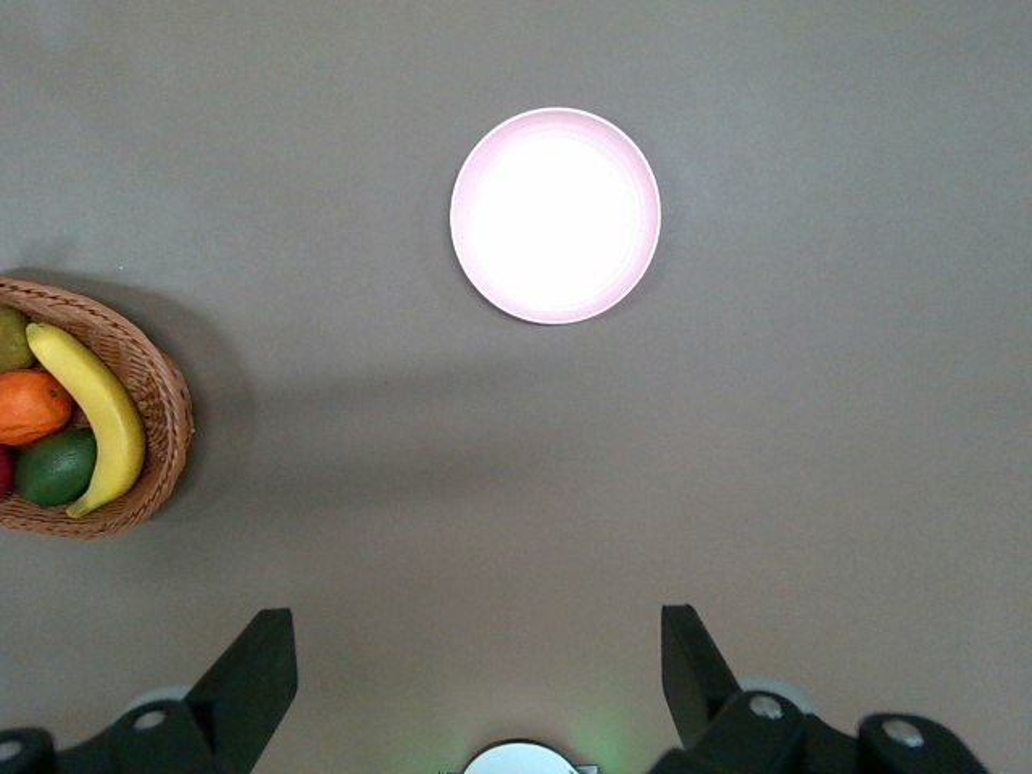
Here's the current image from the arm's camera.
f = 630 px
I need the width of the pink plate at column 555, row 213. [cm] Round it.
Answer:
around 20 cm
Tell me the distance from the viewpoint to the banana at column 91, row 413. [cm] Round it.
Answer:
around 60 cm
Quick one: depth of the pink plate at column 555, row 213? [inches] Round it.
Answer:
around 23 in
